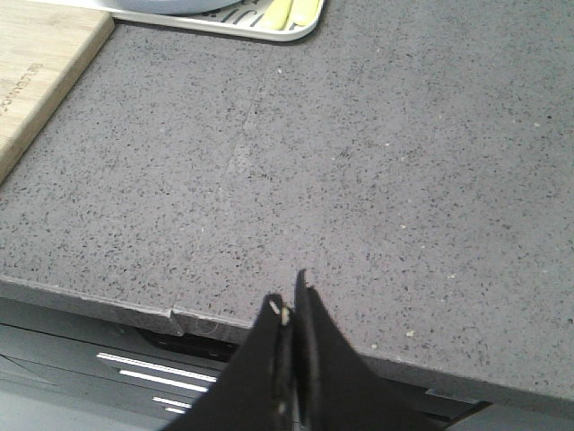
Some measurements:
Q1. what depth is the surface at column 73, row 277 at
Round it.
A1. 0.28 m

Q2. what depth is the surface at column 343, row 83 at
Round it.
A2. 0.37 m

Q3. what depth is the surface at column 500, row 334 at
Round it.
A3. 0.25 m

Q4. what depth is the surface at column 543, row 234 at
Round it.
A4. 0.29 m

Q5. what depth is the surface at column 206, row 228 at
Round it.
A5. 0.30 m

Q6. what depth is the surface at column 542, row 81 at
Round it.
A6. 0.37 m

